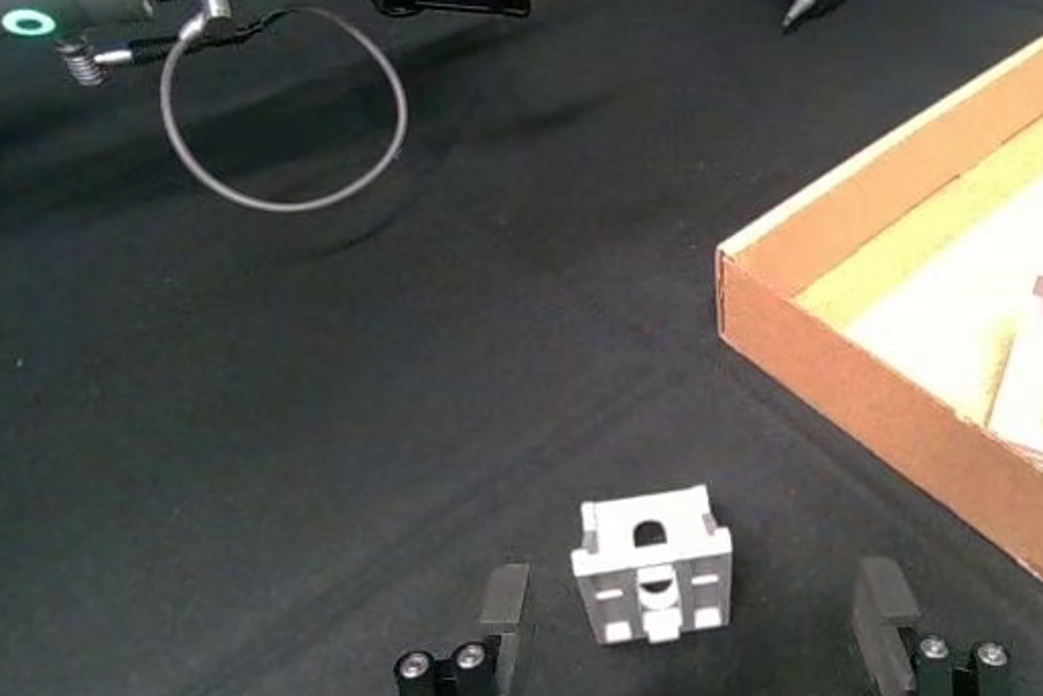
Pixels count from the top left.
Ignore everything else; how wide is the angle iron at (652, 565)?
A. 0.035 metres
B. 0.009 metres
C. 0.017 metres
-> A
